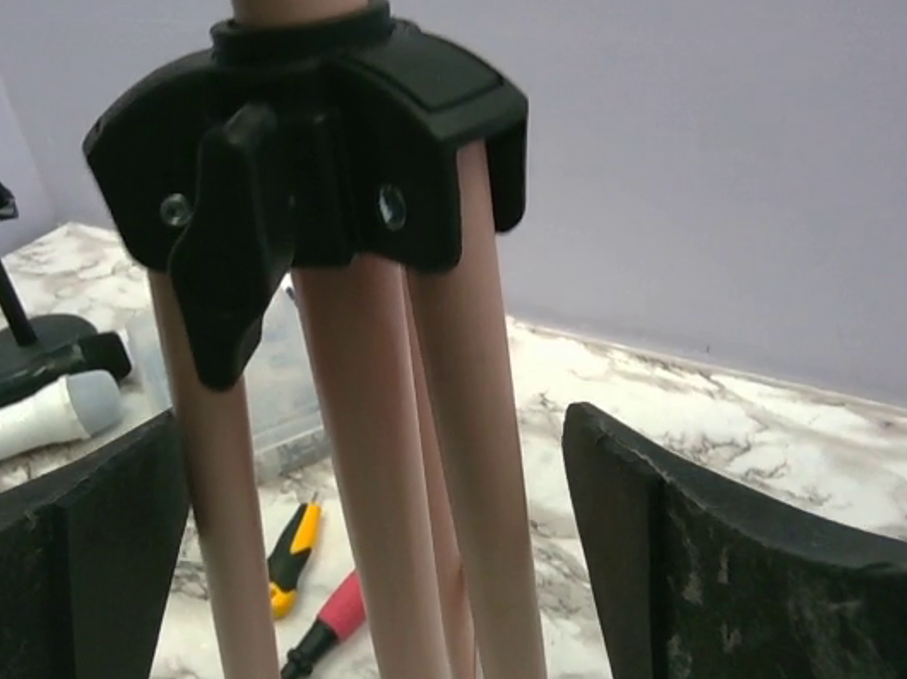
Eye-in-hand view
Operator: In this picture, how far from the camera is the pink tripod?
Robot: 9.5 cm
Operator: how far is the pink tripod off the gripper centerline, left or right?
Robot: 0.3 cm to the left
